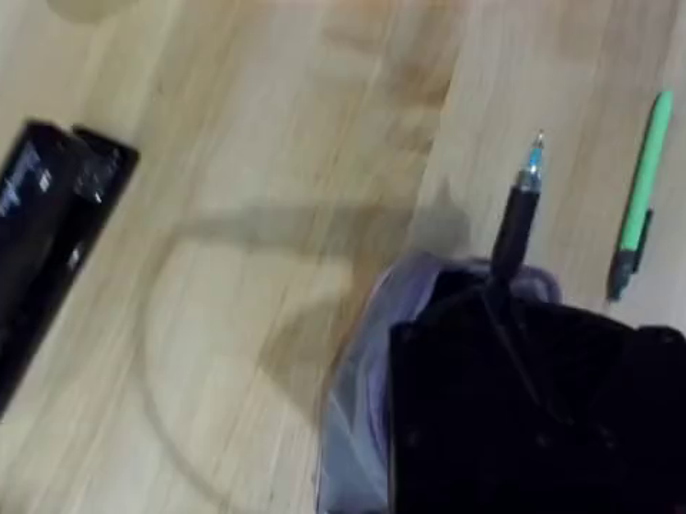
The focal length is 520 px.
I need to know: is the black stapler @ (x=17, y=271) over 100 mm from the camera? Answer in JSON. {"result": true}
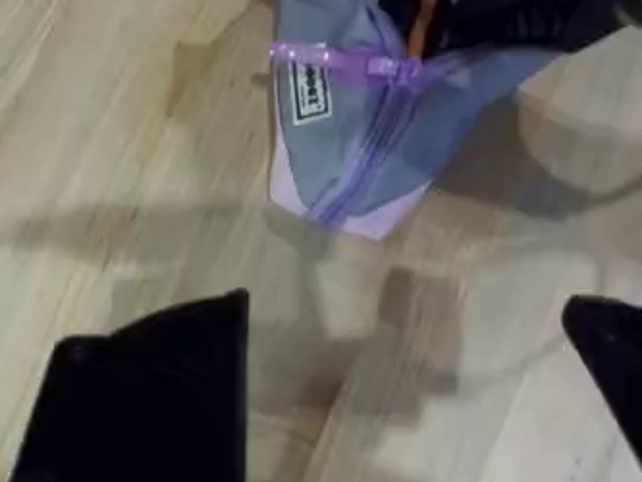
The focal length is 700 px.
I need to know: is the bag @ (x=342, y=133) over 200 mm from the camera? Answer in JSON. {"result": true}
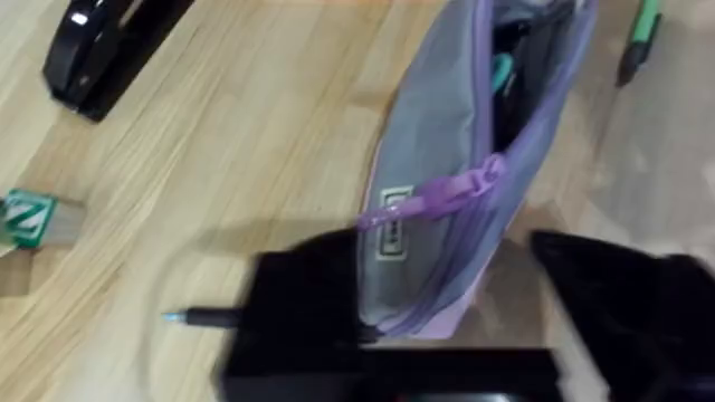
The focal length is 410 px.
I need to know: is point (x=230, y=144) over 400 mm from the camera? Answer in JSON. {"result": false}
